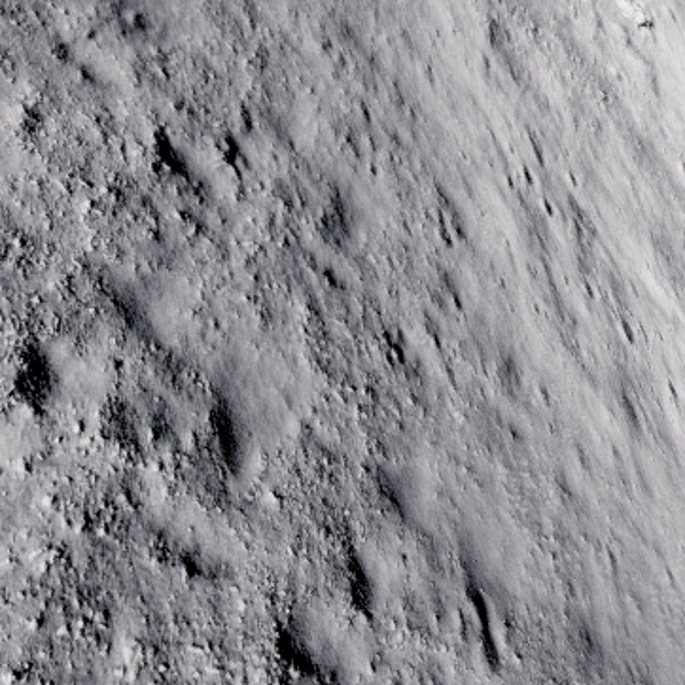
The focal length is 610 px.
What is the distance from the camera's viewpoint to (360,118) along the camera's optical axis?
10907mm

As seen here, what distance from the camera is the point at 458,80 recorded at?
14.1m

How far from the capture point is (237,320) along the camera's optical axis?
301 inches

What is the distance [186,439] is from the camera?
6744 millimetres

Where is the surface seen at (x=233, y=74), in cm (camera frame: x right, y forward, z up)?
(-169, 917, 423)

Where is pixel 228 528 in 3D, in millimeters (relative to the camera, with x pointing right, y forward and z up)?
(-1102, 6704, -1797)

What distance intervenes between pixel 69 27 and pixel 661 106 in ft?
71.6

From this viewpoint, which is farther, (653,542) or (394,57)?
(394,57)

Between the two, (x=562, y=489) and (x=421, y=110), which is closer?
(x=562, y=489)

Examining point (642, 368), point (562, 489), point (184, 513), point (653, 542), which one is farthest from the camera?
point (642, 368)

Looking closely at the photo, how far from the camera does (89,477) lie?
19.9 feet

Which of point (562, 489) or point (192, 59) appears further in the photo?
point (562, 489)

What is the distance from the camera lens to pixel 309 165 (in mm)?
9517

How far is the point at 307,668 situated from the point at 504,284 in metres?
7.69

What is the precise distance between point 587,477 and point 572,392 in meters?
1.67

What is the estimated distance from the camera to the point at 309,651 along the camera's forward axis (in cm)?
679

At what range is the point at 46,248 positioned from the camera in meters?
6.50

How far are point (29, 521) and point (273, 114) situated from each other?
21.3 feet

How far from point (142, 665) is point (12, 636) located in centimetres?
107

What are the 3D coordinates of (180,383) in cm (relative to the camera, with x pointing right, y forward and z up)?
(-169, 692, -36)

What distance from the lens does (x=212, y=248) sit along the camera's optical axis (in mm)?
7779

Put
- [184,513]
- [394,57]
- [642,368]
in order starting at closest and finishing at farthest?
[184,513]
[394,57]
[642,368]

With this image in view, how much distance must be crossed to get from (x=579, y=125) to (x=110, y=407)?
16.7 m
